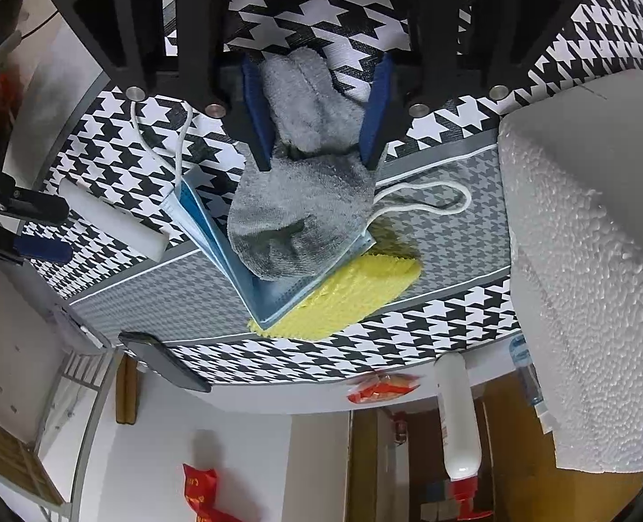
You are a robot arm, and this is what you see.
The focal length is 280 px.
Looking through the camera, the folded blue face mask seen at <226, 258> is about 13.6 cm away.
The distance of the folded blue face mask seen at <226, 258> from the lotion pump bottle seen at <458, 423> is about 25.8 cm.
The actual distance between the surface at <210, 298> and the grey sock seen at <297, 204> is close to 14.1 cm.
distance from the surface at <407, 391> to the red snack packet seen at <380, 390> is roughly 4.4 cm
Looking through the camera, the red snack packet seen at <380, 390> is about 29.5 cm away.
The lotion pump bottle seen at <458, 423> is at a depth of 21.3 cm.
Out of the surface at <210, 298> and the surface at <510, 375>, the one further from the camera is the surface at <510, 375>.
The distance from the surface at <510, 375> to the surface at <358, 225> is 225.1 cm.
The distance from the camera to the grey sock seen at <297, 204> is 12.0 cm.
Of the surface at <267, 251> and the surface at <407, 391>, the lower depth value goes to the surface at <267, 251>.
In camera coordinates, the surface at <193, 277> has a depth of 20.2 cm.
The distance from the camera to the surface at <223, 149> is 12.8 cm.
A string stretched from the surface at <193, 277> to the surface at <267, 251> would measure 10.6 cm.
